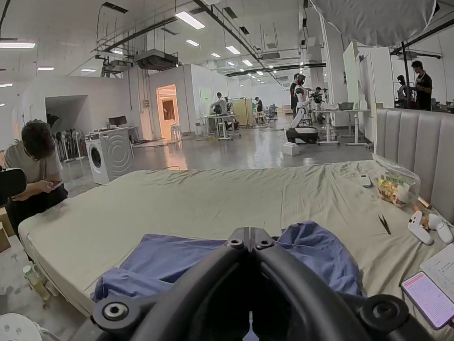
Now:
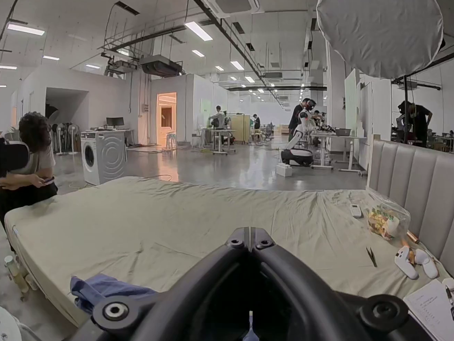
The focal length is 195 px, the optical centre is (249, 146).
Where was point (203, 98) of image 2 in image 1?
[203, 87]
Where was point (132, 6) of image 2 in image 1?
[120, 5]
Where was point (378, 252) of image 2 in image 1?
[391, 220]
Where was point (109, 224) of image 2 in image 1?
[121, 218]
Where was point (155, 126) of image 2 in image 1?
[158, 120]
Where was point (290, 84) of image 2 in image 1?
[289, 63]
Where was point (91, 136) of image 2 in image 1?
[95, 137]
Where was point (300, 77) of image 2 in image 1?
[298, 55]
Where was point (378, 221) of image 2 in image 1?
[388, 188]
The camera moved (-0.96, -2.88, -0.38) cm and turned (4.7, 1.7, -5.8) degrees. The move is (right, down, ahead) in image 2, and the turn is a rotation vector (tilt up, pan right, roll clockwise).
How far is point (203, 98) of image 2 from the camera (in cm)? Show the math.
Match in image 1: (203, 87)
Lens distortion: small
Without the rotation = (203, 87) rotated by (-4.7, -1.7, 5.8) degrees = (203, 99)
Parallax in y = 99 - 98 = 1 px, too small to triangulate
Depth ≈ 762.5 cm
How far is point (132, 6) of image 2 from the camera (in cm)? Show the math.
Match in image 1: (120, 5)
Lens distortion: too large to triangulate
Depth ≈ 485.7 cm
